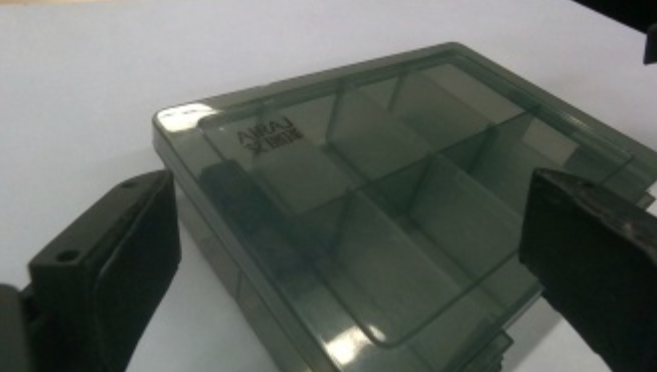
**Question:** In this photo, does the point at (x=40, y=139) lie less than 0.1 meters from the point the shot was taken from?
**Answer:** No

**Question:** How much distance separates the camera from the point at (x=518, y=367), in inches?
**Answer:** 6.8

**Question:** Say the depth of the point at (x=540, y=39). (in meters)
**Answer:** 0.439

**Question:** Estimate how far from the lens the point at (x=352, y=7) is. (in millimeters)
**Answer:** 403

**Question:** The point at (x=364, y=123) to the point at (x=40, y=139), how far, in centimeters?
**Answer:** 15.7

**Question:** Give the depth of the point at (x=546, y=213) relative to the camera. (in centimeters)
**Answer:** 9.2

